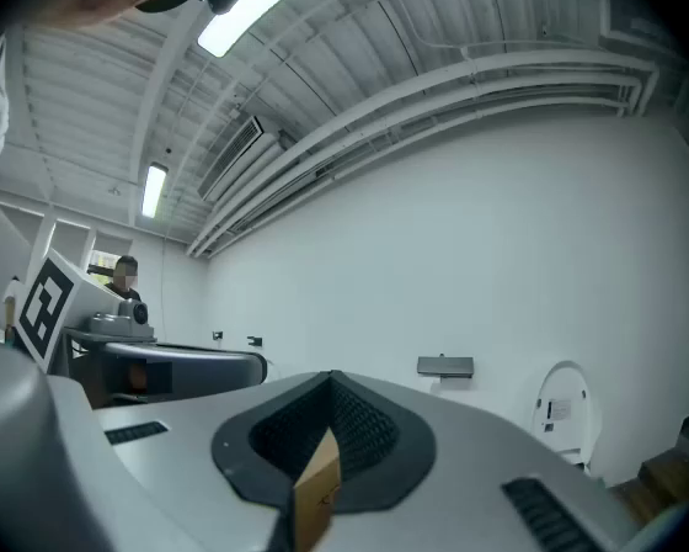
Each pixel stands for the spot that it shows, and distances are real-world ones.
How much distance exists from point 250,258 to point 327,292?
145.7cm

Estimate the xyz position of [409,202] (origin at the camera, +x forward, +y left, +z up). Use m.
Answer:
(1.219, -0.450, 0.509)

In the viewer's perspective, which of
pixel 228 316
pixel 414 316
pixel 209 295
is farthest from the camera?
pixel 209 295

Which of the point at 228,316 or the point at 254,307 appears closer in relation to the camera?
the point at 254,307

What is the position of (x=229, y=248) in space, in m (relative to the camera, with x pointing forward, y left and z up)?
(2.829, 1.950, 0.485)

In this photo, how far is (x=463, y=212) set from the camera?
39.53 inches

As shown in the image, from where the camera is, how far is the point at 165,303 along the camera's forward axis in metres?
2.551

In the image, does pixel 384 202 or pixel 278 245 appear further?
pixel 278 245

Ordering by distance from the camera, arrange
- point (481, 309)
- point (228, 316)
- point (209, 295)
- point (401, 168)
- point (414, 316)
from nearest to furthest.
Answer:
point (481, 309), point (414, 316), point (401, 168), point (228, 316), point (209, 295)

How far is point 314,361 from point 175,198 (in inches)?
115.27

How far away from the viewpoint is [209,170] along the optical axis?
1.548 m

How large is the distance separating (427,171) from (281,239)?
5.075ft

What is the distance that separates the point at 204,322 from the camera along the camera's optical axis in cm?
294.6

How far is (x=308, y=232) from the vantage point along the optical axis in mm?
1731

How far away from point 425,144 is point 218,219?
2.447 meters

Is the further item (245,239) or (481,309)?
(245,239)

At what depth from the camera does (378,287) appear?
1.216 metres

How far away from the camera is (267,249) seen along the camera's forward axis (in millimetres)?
2081

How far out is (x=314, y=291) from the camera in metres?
1.525

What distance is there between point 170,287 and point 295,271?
296.9cm

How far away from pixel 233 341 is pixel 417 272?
2376 mm

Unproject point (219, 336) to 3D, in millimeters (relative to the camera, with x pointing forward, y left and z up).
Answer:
(2376, 1874, -910)

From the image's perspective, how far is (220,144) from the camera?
142.4 cm
